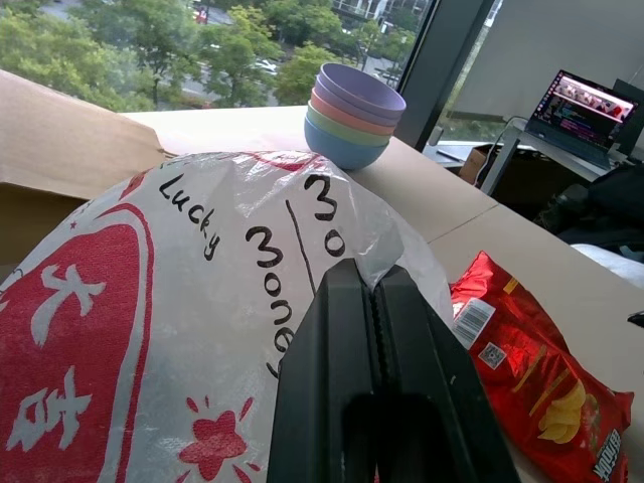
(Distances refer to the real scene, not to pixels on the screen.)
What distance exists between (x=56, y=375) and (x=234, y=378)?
6.3cm

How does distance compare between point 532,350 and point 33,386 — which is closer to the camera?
point 33,386

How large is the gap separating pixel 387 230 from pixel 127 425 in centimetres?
9.7

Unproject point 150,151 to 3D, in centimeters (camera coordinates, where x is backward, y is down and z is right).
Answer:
(-38.1, -8.6, -16.5)

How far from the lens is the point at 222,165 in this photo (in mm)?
150

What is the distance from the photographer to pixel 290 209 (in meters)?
0.12

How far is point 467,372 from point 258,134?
51.1cm

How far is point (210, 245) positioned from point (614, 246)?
1.10m

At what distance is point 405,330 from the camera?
0.07 meters

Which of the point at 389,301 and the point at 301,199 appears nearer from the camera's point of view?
the point at 389,301

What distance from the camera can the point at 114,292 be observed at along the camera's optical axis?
5.47 inches

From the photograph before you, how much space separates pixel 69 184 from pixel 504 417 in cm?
33.9

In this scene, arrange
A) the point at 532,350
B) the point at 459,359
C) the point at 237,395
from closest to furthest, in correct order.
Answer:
the point at 459,359, the point at 237,395, the point at 532,350

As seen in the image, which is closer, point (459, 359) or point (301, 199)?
point (459, 359)

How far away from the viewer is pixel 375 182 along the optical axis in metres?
0.54

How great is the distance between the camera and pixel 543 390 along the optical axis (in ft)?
0.89

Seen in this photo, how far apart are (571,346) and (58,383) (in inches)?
16.28

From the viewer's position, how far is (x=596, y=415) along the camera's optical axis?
0.886 feet

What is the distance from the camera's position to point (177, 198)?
151mm

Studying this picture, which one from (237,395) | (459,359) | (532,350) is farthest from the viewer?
(532,350)

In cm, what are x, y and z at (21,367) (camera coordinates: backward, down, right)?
(-13.1, 4.3, -10.0)

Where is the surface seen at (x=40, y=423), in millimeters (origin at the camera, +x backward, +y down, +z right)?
(-123, 57, -88)

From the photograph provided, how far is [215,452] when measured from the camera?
110mm
